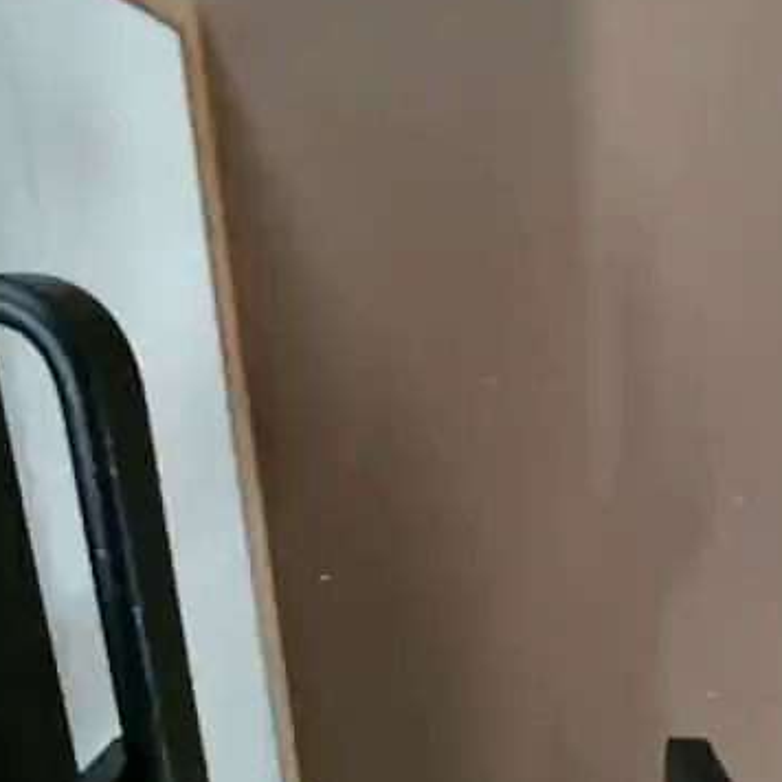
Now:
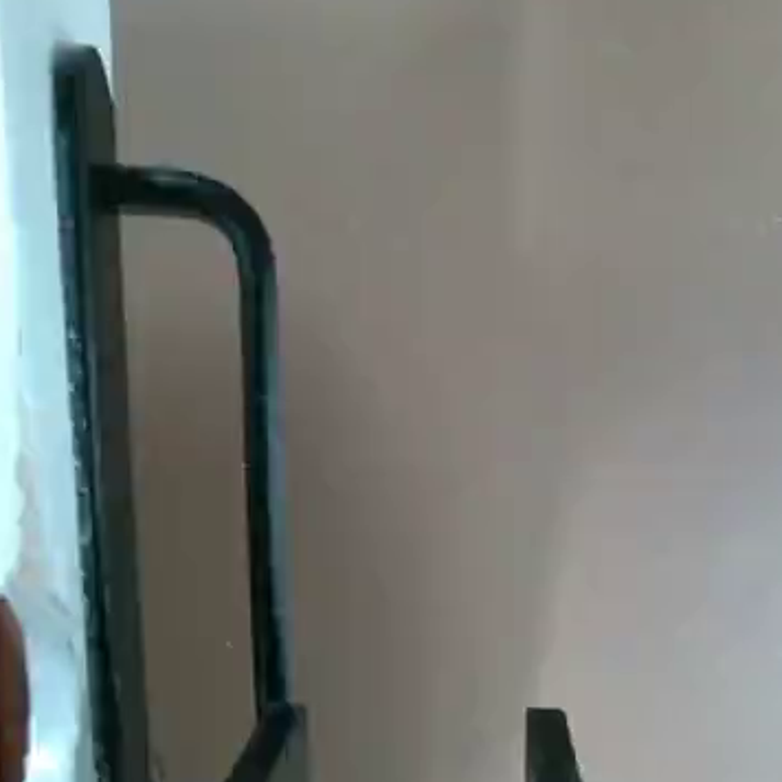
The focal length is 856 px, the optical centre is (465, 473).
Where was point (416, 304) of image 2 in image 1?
out of view
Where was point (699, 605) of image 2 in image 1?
out of view
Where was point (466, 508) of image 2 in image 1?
out of view
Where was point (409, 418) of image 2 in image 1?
out of view
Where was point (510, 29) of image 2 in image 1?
out of view
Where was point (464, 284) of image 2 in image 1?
out of view
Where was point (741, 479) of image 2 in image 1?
out of view
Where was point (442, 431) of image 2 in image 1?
out of view
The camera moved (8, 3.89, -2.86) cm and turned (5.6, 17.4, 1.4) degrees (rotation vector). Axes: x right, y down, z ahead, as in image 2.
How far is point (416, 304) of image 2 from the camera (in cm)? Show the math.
In image 1: out of view, so can't triangulate
Depth by eye ≈ 30.2 cm
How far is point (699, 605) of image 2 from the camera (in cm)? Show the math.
In image 1: out of view, so can't triangulate
Depth by eye ≈ 33.3 cm
